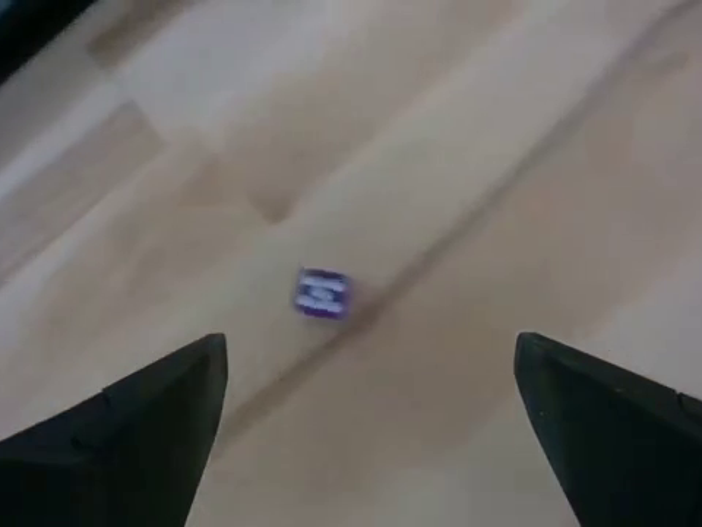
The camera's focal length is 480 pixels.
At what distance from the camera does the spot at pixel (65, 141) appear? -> 15 cm
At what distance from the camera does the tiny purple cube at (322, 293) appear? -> 13 cm
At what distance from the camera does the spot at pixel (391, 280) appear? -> 15 cm
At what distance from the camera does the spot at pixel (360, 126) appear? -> 15 cm
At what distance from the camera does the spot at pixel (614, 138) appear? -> 15 cm
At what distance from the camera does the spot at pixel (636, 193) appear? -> 15 cm
